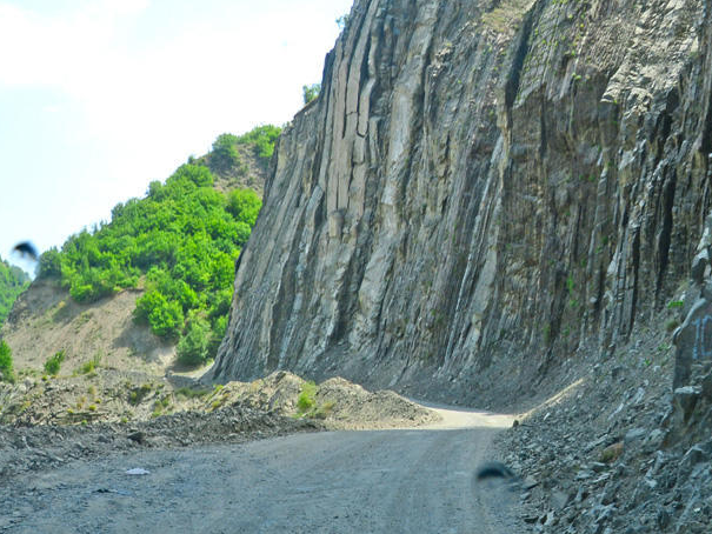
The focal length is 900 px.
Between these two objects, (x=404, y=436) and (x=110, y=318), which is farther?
(x=110, y=318)

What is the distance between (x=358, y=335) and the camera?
44.0m

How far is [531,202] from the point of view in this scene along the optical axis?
32.3m

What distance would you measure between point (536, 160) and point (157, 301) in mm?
45581

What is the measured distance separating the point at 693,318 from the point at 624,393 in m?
5.08

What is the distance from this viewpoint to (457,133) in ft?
132

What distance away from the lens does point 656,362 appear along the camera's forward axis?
52.9 ft

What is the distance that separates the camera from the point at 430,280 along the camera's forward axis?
39.1 m

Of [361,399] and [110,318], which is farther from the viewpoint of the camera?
[110,318]

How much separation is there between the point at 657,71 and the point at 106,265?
59.9m

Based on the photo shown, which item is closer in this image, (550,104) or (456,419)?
(456,419)

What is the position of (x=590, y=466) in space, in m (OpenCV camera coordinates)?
(3.05, 2.61, 11.56)

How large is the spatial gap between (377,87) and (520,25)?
13.5 metres

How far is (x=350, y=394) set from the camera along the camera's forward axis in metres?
25.2

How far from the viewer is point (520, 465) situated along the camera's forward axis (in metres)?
14.8

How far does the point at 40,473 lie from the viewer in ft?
38.6

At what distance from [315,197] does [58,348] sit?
1235 inches

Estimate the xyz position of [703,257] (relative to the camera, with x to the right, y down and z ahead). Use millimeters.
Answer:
(5186, -143, 12961)

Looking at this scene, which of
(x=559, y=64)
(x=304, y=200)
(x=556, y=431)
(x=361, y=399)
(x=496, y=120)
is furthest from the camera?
(x=304, y=200)

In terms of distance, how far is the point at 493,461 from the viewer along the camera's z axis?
15.5 meters

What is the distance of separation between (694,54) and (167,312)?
5454cm

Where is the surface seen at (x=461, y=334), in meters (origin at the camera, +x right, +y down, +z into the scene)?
(4.16, 2.64, 35.17)

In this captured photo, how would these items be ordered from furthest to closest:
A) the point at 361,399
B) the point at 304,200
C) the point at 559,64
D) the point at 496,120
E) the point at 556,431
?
the point at 304,200, the point at 496,120, the point at 559,64, the point at 361,399, the point at 556,431
